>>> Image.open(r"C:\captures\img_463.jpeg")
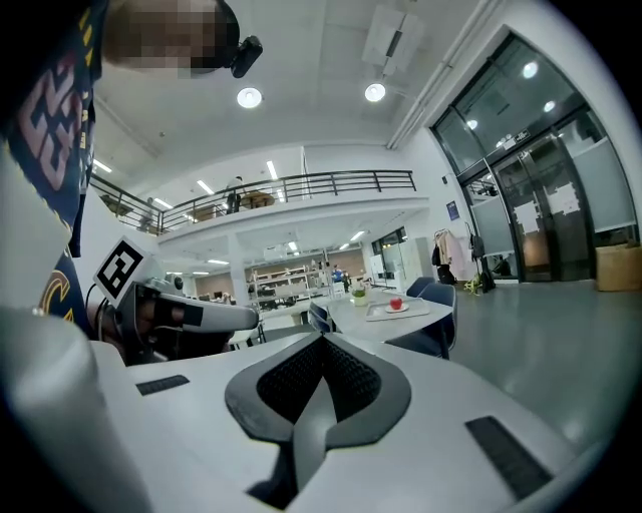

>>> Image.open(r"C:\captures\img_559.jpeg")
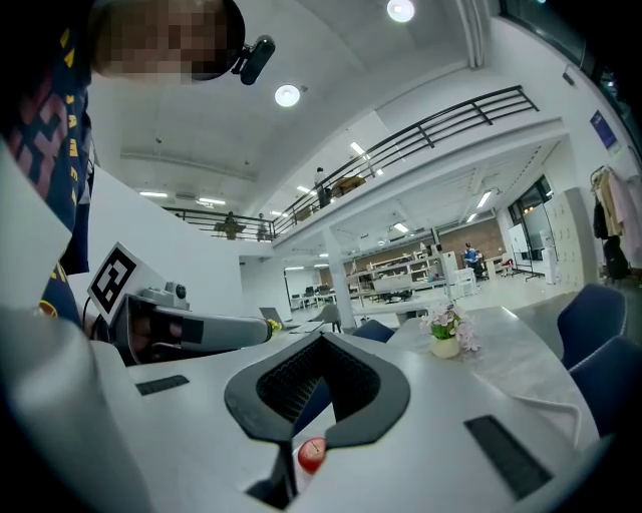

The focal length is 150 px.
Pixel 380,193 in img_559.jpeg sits 2.6 metres from the camera.
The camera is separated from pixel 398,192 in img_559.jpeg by 2.4 metres.
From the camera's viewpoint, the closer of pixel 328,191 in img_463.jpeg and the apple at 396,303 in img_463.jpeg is the apple at 396,303 in img_463.jpeg.
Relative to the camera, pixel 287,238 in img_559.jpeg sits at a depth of 4.6 metres.
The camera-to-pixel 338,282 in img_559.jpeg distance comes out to 3.4 metres.
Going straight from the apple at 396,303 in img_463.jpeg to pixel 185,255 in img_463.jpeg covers 6.6 metres.
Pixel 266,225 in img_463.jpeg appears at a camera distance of 3.4 metres.
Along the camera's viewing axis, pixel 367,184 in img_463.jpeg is 4.0 metres out.
